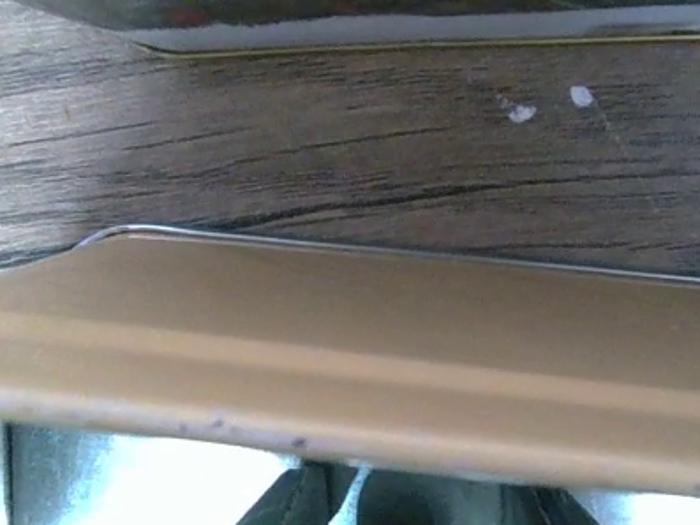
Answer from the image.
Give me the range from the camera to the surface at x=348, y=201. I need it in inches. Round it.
about 4 in
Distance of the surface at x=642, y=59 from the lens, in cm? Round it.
about 9 cm
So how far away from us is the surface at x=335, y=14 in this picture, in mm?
about 70 mm
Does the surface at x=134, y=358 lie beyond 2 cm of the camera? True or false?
true
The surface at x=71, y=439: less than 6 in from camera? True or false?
true
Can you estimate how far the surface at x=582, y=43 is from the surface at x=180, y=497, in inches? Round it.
about 3 in
